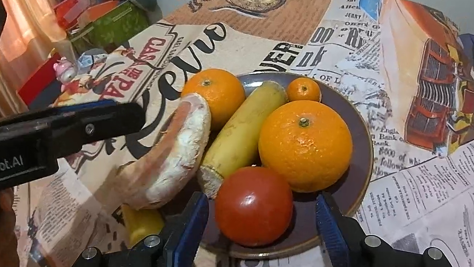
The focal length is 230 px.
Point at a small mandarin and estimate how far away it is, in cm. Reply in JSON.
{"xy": [303, 89], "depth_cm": 20.1}
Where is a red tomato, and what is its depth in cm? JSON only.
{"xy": [254, 206], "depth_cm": 11.7}
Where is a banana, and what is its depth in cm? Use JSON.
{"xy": [247, 129], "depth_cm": 16.8}
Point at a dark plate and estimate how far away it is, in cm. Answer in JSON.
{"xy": [362, 135], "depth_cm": 17.7}
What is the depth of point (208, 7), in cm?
40.0
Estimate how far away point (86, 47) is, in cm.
103.2
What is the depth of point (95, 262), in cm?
5.6
